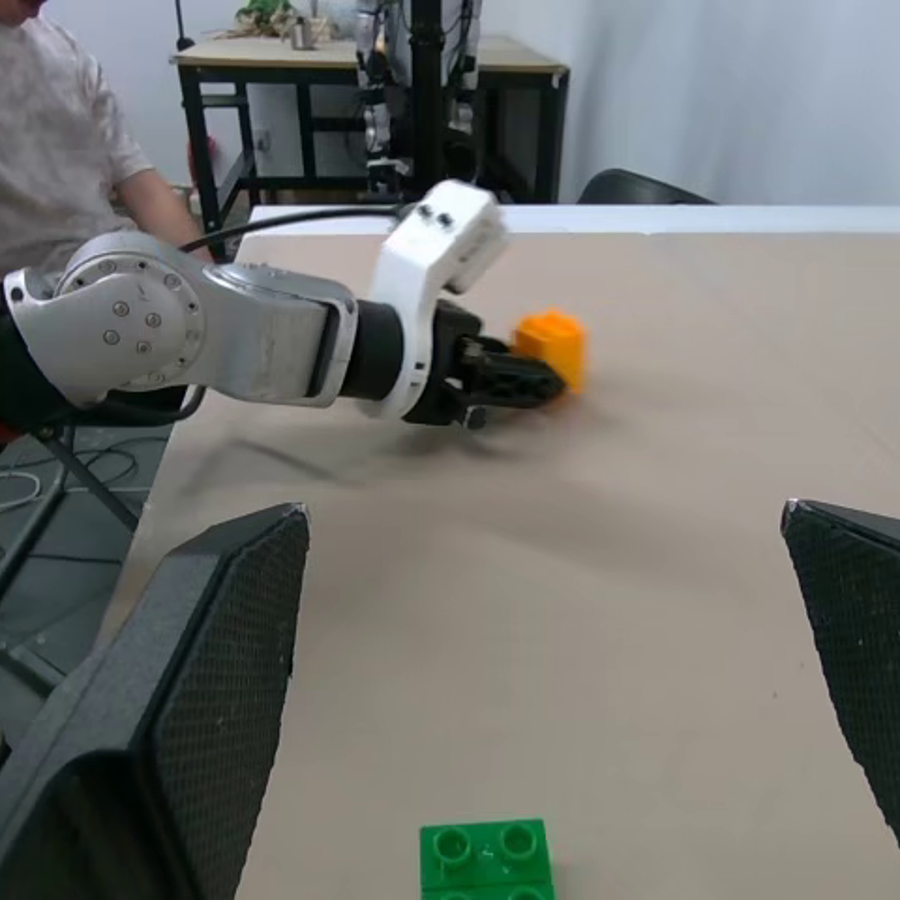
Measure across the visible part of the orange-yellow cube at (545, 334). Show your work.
Real span ≈ 4.4 cm
Edges: (522, 319), (585, 362)
Span in the image = √((585 - 522)² + (362 - 319)²) = 76 px
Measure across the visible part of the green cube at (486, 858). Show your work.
Real span ≈ 3.0 cm
Edges: (420, 858), (550, 858)
Span in the image = 550 - 420 = 130 px
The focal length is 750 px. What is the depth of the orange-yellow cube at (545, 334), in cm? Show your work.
Depth = focal length × real span / span in the image = 750 × 4.4 / 76 = 43.4 cm
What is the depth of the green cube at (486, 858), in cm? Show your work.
Depth = focal length × real span / span in the image = 750 × 3.0 / 130 = 17.3 cm
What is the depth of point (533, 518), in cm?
33.6
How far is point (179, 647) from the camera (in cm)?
6.4
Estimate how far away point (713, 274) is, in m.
0.626
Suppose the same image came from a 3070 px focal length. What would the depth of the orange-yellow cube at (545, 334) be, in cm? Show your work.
Depth = focal length × real span / span in the image = 3070 × 4.4 / 76 = 177.7 cm
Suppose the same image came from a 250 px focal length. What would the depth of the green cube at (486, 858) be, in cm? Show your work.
Depth = focal length × real span / span in the image = 250 × 3.0 / 130 = 5.8 cm
